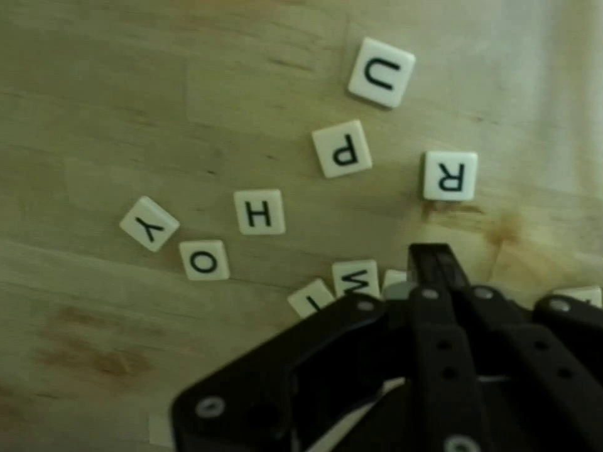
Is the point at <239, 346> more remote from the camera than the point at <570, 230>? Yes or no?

yes

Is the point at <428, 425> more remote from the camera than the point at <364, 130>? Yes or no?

no

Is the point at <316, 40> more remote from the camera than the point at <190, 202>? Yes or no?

no

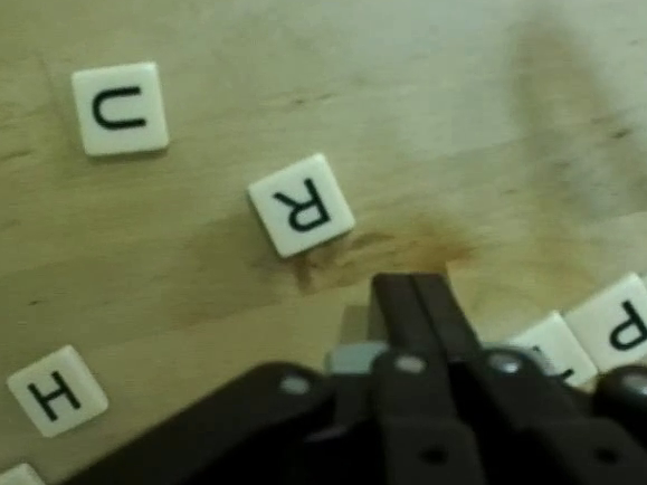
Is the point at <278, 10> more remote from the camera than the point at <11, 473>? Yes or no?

no

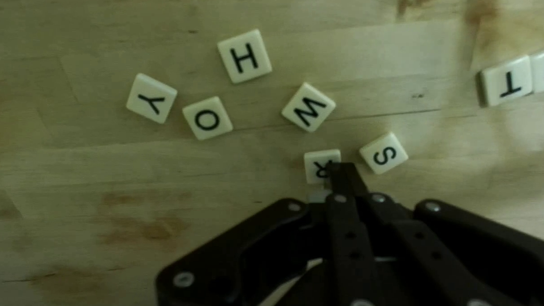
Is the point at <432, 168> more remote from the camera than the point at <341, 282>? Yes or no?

yes

